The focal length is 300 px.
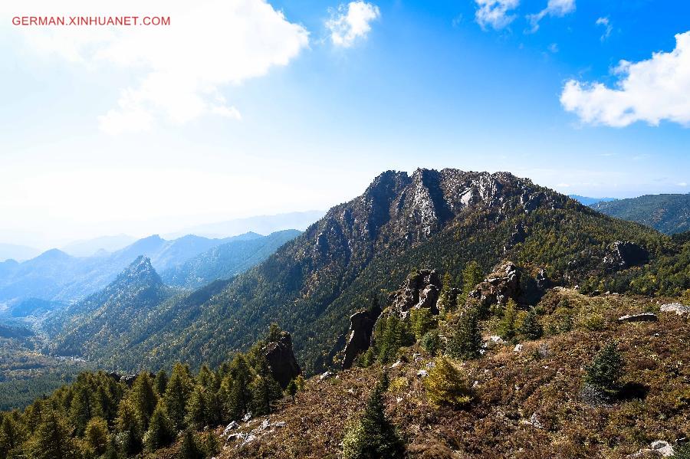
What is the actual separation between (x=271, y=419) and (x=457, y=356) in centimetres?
3178

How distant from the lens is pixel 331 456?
28859 millimetres

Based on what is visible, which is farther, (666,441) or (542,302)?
(542,302)

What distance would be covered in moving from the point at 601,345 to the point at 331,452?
34.4 m

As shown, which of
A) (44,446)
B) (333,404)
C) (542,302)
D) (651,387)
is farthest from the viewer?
(542,302)

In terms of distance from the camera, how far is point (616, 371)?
27.9m

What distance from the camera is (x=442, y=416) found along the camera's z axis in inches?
1212

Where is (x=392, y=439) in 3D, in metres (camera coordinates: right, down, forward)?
(3.83, 16.80, 24.31)

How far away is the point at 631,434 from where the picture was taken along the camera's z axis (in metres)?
23.1

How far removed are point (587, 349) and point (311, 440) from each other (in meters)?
35.0

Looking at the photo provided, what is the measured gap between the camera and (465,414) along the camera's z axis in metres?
30.6

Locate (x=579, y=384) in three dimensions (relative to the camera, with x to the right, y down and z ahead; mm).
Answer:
(23603, 15556, 30531)

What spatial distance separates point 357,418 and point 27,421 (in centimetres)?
9323

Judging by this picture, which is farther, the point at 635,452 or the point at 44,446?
the point at 44,446

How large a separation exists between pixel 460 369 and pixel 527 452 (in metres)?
14.7

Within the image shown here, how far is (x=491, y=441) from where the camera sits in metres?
26.3

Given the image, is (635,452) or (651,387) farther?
(651,387)

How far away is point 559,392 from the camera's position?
3028 centimetres

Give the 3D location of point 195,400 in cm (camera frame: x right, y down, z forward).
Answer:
(-3232, 3705, 6588)

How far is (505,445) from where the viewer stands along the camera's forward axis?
25.5 metres

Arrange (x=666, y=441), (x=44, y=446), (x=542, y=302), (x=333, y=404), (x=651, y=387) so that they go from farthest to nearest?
(x=542, y=302), (x=44, y=446), (x=333, y=404), (x=651, y=387), (x=666, y=441)

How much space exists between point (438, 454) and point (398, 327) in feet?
184

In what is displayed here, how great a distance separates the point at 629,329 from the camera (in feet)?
133
